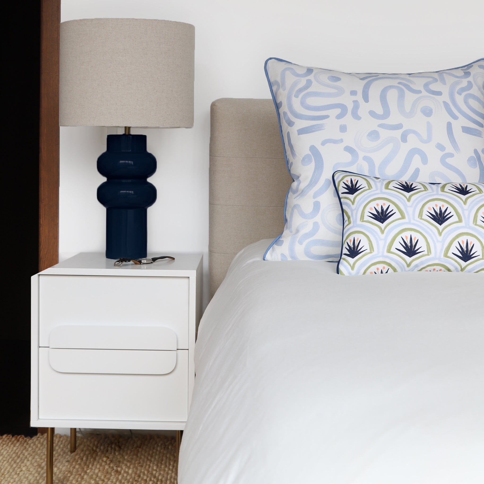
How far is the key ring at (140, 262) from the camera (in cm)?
149.3
